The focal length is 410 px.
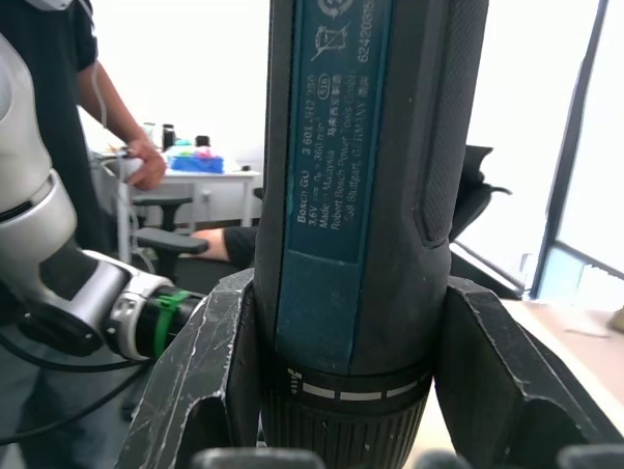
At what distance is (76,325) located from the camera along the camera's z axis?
30.5 centimetres

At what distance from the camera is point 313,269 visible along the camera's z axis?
0.221ft

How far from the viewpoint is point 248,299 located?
80 mm

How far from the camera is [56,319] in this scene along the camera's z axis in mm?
301

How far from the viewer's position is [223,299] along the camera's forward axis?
7.8cm

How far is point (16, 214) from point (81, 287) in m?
0.077

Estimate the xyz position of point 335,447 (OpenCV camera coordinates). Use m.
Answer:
(0.005, 0.042, 0.080)

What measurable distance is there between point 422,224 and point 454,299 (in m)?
0.021

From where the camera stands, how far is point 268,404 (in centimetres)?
8.5

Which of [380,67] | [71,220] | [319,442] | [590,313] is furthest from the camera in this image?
[590,313]

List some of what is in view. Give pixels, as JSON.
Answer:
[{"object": "person", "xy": [45, 105]}]

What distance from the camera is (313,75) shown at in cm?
6.0

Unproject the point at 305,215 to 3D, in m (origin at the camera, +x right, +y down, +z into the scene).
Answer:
(-0.001, -0.003, 0.065)

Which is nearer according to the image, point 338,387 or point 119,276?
point 338,387

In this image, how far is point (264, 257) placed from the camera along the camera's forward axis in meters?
0.072

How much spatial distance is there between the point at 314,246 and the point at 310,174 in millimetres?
12

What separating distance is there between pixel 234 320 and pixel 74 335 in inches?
11.68

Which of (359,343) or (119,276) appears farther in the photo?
(119,276)
